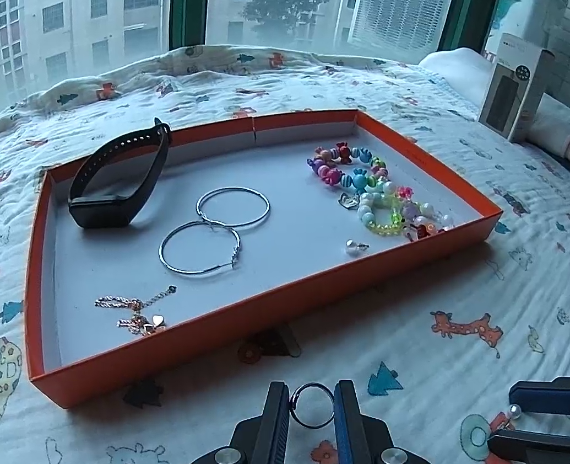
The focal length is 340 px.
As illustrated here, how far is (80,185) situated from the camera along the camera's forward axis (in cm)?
21.9

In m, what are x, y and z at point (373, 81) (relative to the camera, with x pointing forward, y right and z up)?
(0.543, 0.146, 0.271)

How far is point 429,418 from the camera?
125 mm

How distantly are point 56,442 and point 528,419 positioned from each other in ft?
0.761

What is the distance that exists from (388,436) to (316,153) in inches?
9.66

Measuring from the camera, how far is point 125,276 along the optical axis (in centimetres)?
17.9

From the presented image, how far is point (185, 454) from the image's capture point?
10.9cm

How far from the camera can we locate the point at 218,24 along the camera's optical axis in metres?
0.479

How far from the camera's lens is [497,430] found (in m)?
0.109

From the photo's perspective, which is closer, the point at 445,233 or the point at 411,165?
the point at 445,233

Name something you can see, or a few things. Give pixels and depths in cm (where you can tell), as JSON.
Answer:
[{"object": "rubbery black band", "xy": [120, 184]}, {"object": "thin metal ring", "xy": [313, 404]}, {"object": "orange cardboard tray", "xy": [214, 324], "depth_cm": 13.2}]

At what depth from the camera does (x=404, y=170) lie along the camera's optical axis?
0.296 m

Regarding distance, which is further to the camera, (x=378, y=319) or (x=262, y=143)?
(x=262, y=143)

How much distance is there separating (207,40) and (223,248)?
44.6 centimetres

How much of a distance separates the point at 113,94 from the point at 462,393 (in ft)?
1.729

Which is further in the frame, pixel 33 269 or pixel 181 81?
pixel 181 81

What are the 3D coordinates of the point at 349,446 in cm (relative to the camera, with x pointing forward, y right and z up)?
(7.4, 1.6, -5.5)

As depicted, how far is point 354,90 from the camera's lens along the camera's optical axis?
0.486m
